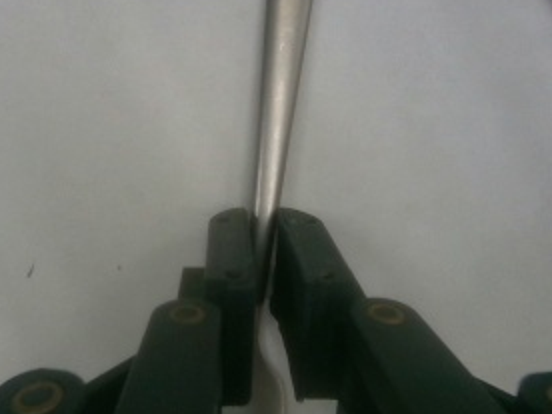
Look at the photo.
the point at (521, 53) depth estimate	11.8 cm
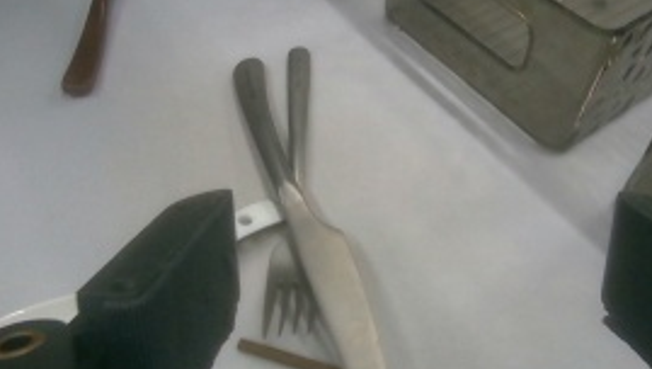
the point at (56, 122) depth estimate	29.4 cm
